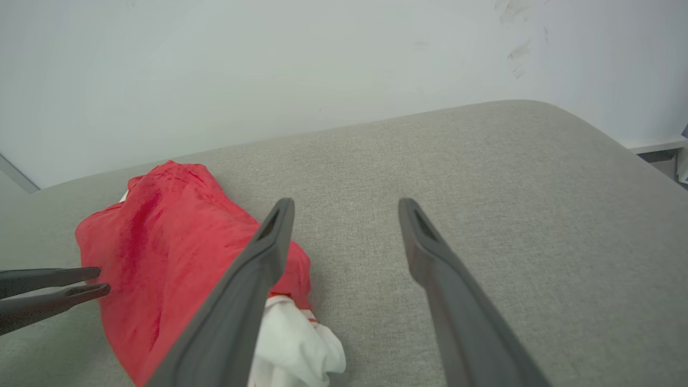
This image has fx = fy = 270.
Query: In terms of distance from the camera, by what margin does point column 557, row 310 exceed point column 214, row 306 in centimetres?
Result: Subtracting the depth of point column 214, row 306 from that of point column 557, row 310 gives 11.5 cm.
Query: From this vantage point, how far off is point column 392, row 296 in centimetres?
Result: Relative to the camera, point column 392, row 296 sits at a depth of 20.4 cm.
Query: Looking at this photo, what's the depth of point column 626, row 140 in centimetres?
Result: Measured from the camera, point column 626, row 140 is 64.9 cm away.
